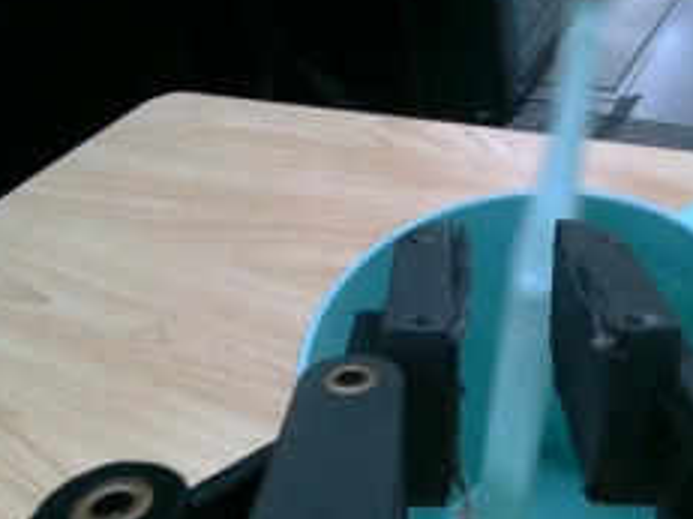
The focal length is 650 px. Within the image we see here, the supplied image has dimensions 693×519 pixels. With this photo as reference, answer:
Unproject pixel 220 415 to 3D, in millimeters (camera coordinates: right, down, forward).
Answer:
(-46, 59, 258)

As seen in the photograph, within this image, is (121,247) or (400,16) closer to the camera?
(121,247)

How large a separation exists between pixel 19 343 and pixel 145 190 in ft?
0.39

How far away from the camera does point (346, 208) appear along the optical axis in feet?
1.11

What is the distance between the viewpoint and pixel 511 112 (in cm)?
149.0

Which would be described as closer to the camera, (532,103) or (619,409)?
(619,409)

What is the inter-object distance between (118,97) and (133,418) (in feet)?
3.40

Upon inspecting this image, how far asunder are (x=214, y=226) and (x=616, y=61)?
162.3cm

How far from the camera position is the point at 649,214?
12.8cm

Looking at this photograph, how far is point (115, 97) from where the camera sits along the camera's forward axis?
1192 mm

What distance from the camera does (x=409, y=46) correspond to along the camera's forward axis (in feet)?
4.08

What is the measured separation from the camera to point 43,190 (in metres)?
0.44

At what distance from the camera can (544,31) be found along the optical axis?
5.276 feet

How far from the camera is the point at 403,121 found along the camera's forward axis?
1.289 feet

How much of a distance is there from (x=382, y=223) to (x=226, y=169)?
12.5 cm

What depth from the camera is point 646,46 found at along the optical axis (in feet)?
5.53

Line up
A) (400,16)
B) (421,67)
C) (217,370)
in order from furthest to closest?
(421,67) → (400,16) → (217,370)

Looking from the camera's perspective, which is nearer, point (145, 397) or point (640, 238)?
point (640, 238)

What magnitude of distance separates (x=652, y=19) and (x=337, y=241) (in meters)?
1.87

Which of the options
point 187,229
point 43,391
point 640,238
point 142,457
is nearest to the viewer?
point 640,238

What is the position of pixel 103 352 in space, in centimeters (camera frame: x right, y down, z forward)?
(-10.4, 4.0, 30.7)

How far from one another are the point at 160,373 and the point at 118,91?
1021 mm

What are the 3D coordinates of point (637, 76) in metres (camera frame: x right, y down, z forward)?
(0.752, -0.476, 1.583)
